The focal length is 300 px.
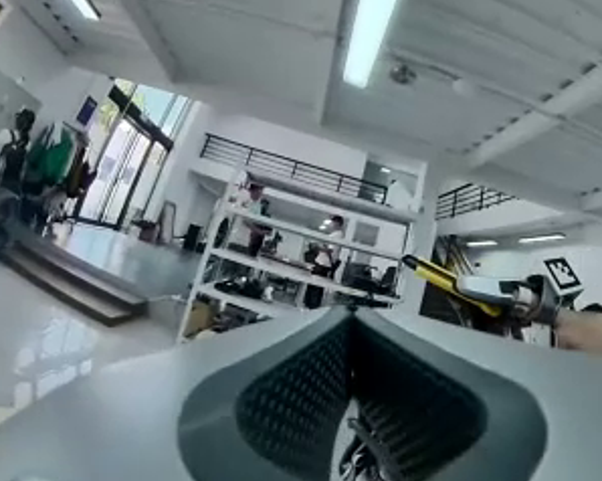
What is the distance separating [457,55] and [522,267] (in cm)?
520.8

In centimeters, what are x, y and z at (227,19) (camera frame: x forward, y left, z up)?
(213.8, 69.9, 182.0)

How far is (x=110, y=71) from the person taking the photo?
3.465m

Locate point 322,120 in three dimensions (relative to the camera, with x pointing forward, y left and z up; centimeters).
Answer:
(323.2, -21.8, 133.8)

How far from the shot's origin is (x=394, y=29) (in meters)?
1.711

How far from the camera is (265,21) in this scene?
2044 millimetres

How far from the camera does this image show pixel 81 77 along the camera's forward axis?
3.888m

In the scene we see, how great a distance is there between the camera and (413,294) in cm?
315.0

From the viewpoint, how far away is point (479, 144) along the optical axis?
2949 millimetres

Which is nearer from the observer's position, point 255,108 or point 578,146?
point 578,146

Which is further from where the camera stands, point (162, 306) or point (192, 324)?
point (162, 306)

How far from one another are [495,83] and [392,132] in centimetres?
150.7

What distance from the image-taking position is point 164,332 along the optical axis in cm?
304.8

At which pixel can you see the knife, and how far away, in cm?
[481, 290], 38.6 cm

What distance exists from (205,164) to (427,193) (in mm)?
4836

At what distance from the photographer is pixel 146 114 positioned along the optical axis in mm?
5596

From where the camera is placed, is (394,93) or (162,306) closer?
(394,93)

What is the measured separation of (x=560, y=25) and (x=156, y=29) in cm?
357.3
